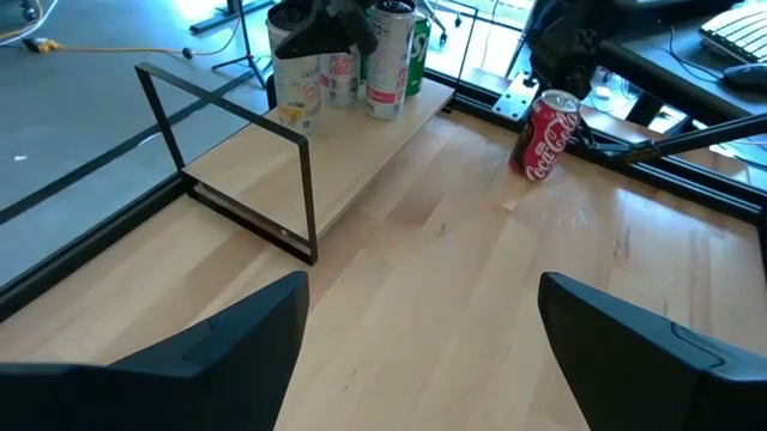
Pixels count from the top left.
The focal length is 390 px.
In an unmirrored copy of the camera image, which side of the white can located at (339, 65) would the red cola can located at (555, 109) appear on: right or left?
right
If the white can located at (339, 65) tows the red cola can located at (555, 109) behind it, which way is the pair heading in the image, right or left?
left
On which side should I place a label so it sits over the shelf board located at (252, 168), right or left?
left
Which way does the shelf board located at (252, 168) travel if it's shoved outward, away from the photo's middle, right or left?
left
